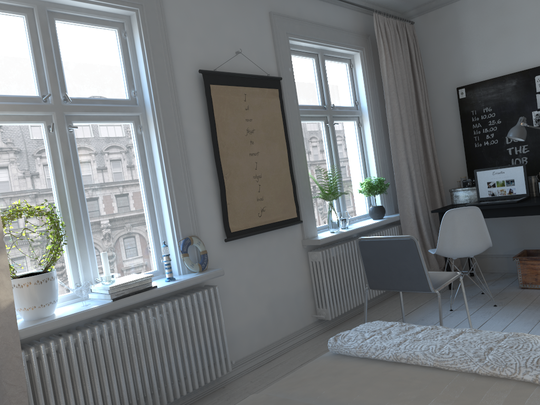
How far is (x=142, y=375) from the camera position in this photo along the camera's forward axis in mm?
2506

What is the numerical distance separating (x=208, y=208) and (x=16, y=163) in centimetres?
113

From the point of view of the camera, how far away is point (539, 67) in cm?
420

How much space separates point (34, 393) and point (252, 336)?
1455 mm

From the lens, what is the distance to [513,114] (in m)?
4.40

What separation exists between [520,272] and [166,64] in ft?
11.0

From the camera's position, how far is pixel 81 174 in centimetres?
257

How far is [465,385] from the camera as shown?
1325 mm

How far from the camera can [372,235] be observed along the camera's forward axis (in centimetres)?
417

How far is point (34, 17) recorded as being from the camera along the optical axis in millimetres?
2447

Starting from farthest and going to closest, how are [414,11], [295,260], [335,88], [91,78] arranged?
[414,11] → [335,88] → [295,260] → [91,78]

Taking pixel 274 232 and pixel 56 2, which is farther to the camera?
pixel 274 232

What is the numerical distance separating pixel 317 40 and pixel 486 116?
73.9 inches

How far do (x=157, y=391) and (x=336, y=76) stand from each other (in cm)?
316

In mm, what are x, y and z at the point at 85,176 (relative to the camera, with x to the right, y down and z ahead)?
(-1028, -193, 2607)

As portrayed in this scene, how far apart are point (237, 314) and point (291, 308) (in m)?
0.55

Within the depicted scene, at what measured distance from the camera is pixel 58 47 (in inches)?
99.4

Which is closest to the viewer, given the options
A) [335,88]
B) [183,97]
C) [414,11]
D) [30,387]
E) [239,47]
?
[30,387]

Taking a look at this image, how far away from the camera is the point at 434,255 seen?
15.3ft

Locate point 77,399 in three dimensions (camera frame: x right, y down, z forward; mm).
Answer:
(-928, 912, 2257)

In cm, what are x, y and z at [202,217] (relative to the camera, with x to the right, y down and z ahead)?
(-44, 4, 301)

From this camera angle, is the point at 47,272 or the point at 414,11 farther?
the point at 414,11

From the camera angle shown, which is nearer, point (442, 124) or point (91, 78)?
point (91, 78)
